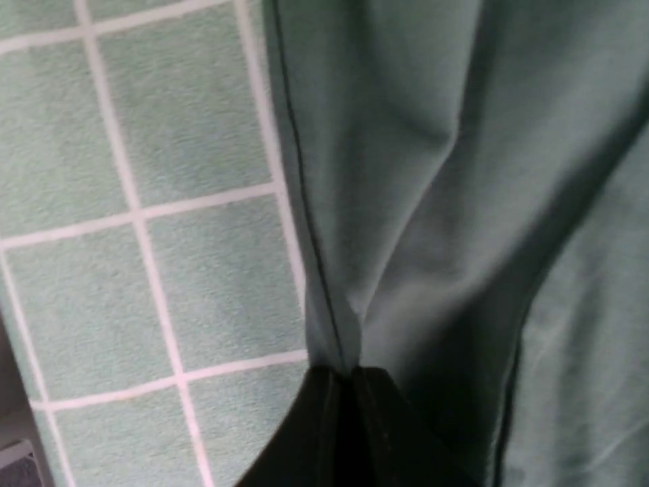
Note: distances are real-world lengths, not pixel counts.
(1) Pixel [19, 249] is how far from pixel [551, 242]?
Solution: ~14.5 cm
(2) Kindly provide the distance between pixel [475, 400] and pixel [225, 402].
Solution: ~7.1 cm
(3) how far away is pixel [551, 242] from the camera in this shot
Solution: ~16.3 cm
(4) distance camera pixel [620, 170]
Solution: ~15.8 cm
(5) Find the real distance, not the image one, between pixel [489, 159] and pixel [620, 170].
Solution: ~3.4 cm
(6) Work out how far pixel [475, 400] is from the camera's viewpoint.
Solution: ~17.0 cm
(7) distance from camera to pixel [225, 402]?
Solution: ~17.8 cm
(8) How far back from the lens is pixel [238, 360]?
Solution: ~17.6 cm
